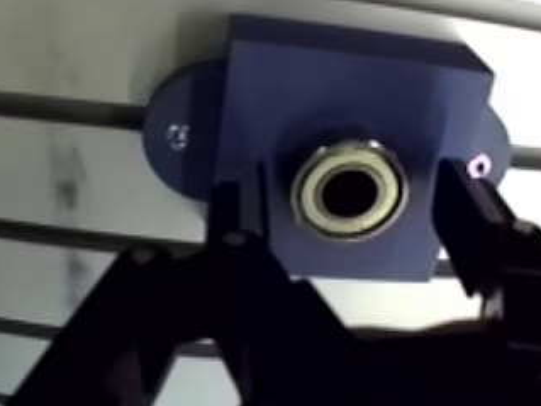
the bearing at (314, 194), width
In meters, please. Somewhere near 0.030 meters.
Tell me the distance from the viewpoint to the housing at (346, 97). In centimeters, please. It's roughly 17.5 centimeters from the lens.
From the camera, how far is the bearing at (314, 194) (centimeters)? Its depth is about 17.8 centimeters.
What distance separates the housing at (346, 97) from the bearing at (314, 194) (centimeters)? About 2.8 centimeters.
